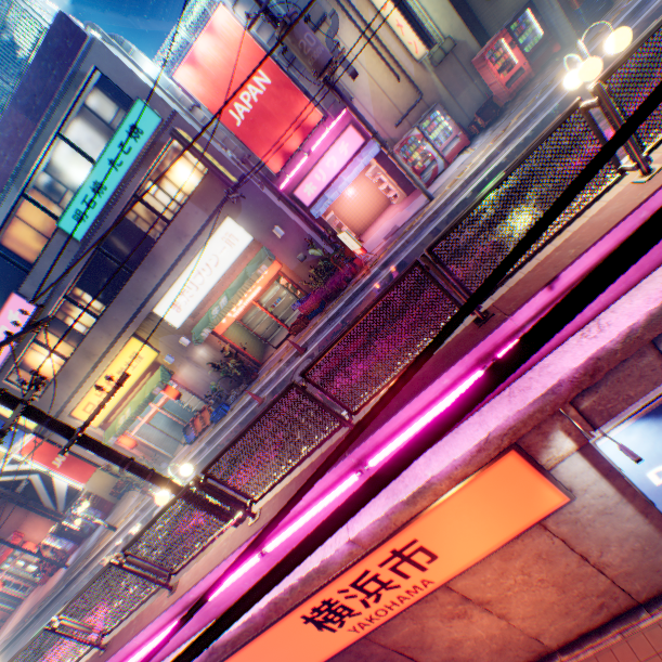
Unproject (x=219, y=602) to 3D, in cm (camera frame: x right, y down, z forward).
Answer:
(-207, 504, 651)

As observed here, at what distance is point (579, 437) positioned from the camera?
4857mm

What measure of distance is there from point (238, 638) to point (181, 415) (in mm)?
17098

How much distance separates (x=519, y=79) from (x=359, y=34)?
6.34m

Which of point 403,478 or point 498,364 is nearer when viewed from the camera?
point 498,364

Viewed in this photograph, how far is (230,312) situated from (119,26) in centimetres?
3133

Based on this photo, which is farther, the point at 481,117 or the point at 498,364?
the point at 481,117

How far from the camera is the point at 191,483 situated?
5.68 m

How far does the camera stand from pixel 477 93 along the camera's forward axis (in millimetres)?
13972

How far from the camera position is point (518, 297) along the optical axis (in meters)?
4.51

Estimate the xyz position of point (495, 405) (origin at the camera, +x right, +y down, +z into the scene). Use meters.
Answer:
(2.23, 1.01, 4.69)

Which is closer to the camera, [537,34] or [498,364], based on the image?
[498,364]

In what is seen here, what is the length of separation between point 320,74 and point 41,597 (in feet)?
108

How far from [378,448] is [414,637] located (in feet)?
15.2

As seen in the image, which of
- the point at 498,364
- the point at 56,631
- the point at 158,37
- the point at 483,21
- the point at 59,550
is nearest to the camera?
the point at 498,364

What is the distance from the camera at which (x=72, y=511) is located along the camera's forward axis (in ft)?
72.6

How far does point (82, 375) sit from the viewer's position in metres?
16.2

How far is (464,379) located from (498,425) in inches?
27.8

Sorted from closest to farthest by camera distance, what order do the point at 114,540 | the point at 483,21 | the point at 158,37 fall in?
the point at 483,21 → the point at 114,540 → the point at 158,37

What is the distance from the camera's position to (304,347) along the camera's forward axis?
14114 millimetres

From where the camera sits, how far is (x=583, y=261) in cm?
417

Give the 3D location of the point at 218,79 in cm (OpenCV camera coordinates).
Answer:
(-429, -956, 1313)

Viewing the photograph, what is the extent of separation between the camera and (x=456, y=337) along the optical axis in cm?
497
